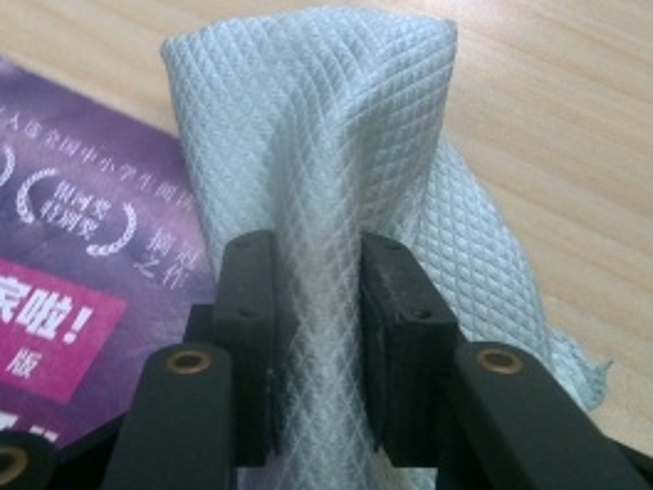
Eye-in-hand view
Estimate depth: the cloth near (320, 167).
Around 0.086m
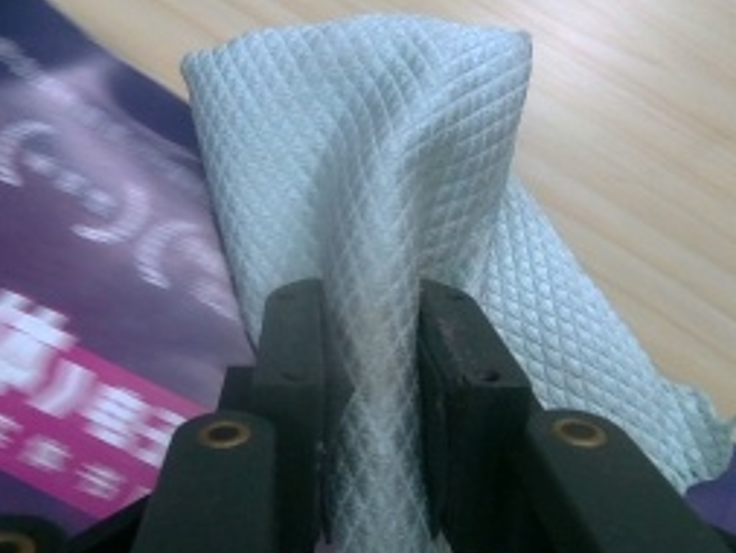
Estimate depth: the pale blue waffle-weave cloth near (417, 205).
Around 0.089m
